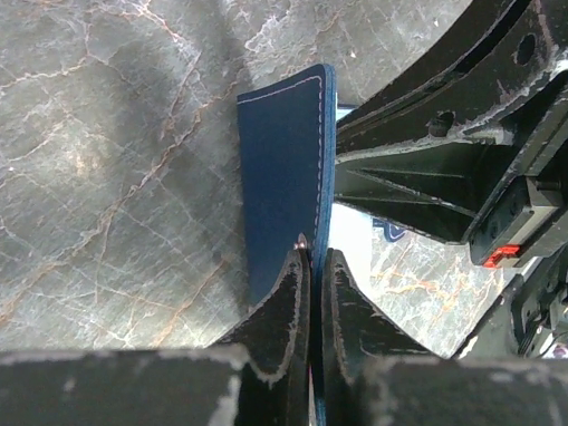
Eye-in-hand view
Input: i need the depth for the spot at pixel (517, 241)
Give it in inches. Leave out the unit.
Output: 6.4
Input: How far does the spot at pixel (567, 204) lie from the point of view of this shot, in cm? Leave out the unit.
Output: 13.6
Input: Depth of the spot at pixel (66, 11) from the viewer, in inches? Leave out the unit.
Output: 6.0
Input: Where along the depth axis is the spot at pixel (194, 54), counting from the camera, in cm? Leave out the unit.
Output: 17.9
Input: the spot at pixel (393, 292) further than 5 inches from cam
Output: yes
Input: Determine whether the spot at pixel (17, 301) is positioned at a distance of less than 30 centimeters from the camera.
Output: yes
